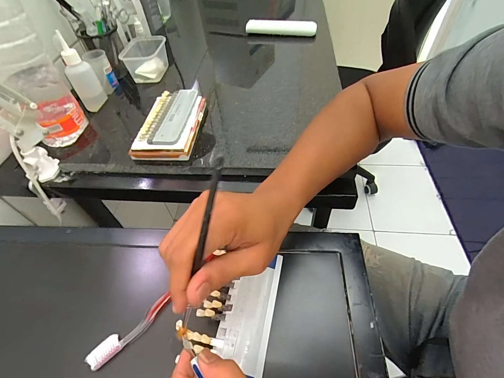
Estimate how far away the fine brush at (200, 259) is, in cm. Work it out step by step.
Edges: (219, 155), (181, 339)
True span parallel to the image plane ≈ 14.4 cm
Apparent span = √((219 - 181)² + (339 - 155)²) = 188 px
Focal length ≈ 270 px
Distance from the camera = focal length × true span / apparent span = 270 × 14.4 / 188 = 20.7 cm
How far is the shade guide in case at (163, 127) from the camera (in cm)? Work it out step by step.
Edges: (194, 84), (167, 161)
True span parallel to the image plane ≈ 13.8 cm
Apparent span = √((194 - 167)² + (161 - 84)²) = 82 px
Distance from the camera = focal length × true span / apparent span = 270 × 13.8 / 82 = 45.4 cm
